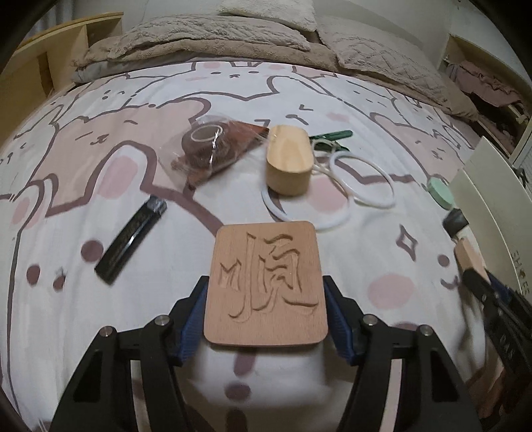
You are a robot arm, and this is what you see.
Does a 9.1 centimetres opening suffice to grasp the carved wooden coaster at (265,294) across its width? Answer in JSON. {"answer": true}
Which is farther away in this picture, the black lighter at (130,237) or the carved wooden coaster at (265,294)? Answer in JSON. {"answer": "black lighter"}
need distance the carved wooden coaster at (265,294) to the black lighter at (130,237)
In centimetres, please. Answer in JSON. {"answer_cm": 10.4}
